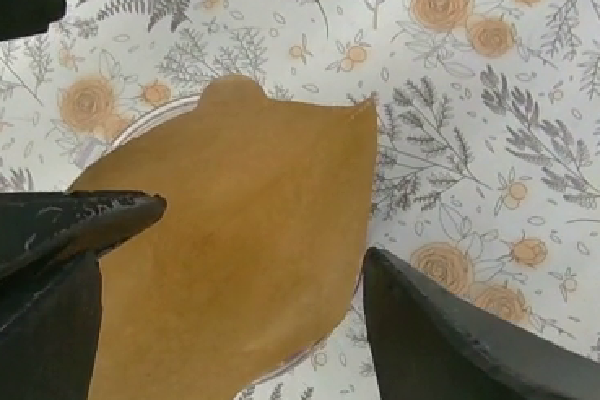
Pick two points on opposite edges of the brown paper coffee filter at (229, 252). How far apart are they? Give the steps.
Actual size ≈ 8.9 cm
Endpoints: (219, 81), (238, 391)
Size in the image = sqrt((238 - 219)^2 + (391 - 81)^2) = 311 px
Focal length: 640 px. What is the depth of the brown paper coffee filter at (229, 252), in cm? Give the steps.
Distance = focal length * actual size / size in the image = 640 * 8.9 / 311 = 18.3 cm
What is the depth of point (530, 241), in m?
0.394
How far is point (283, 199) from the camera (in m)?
0.182
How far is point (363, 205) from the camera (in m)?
0.181
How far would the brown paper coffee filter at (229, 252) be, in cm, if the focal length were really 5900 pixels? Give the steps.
Distance = focal length * actual size / size in the image = 5900 * 8.9 / 311 = 168.8 cm
